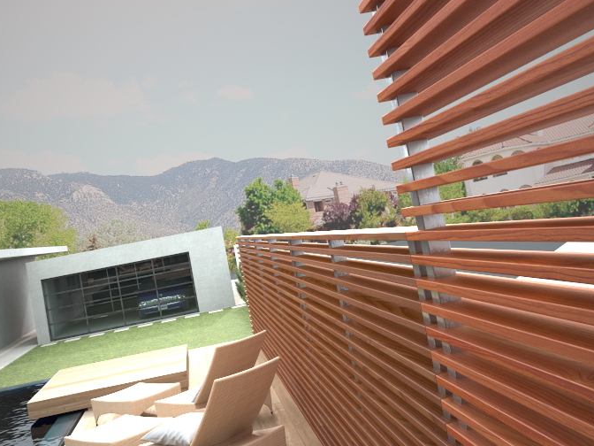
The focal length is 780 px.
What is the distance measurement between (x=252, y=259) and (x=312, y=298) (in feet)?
19.3

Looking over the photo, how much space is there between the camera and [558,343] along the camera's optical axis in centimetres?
184

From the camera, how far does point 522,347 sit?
225 cm

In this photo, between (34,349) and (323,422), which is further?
(34,349)

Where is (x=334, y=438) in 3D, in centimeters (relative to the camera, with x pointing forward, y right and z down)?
(587, 26, 154)

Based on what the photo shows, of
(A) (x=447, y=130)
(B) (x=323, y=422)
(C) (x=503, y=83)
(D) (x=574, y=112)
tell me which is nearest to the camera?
(D) (x=574, y=112)

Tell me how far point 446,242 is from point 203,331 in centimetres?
1911

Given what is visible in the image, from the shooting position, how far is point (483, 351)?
7.68 feet

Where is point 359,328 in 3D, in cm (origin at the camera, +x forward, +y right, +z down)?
(428, 33, 56)

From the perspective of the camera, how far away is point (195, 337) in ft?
66.9

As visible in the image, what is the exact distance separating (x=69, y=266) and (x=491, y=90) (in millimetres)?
26189

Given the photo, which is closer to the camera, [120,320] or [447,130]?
[447,130]

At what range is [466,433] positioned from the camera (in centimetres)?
275

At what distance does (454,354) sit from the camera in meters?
2.75

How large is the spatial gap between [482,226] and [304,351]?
4.84 meters

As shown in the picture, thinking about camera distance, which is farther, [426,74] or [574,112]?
[426,74]

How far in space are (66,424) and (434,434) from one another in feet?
23.7

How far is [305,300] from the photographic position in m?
6.20

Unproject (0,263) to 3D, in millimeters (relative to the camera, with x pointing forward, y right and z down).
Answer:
(29115, -11164, 1523)

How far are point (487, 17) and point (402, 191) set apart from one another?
3.50ft

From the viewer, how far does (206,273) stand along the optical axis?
27294mm

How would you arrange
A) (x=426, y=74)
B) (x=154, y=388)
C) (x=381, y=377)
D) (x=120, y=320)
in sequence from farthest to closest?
(x=120, y=320) → (x=154, y=388) → (x=381, y=377) → (x=426, y=74)

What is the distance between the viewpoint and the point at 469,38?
196cm
